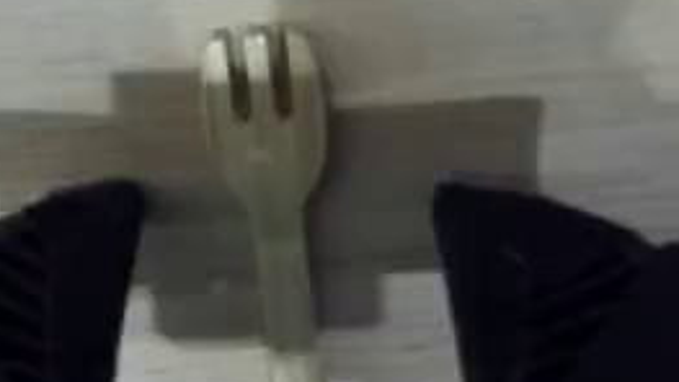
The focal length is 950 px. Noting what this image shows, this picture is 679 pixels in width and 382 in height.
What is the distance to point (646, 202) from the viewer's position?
0.214 m

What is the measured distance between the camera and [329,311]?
223 millimetres

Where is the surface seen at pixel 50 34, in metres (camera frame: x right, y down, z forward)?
(-0.059, -0.032, 0.187)

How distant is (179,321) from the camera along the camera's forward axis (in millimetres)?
222

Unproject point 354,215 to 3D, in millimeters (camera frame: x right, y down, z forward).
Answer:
(3, 5, 212)

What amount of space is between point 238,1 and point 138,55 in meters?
0.024

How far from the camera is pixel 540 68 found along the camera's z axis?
0.198m

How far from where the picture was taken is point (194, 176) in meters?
0.205

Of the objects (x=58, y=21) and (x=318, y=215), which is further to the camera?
(x=318, y=215)

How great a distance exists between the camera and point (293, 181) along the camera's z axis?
0.200 meters

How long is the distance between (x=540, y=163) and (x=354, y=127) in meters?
0.042

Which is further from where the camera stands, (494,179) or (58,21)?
(494,179)

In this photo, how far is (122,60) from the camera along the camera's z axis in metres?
0.191

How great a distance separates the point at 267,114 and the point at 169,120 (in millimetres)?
22

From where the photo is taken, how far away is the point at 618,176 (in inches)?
8.31

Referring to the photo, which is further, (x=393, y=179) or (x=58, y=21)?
(x=393, y=179)

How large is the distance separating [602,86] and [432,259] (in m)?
0.054

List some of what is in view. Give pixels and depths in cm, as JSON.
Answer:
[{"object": "wooden fork", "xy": [269, 166], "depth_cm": 19.8}]
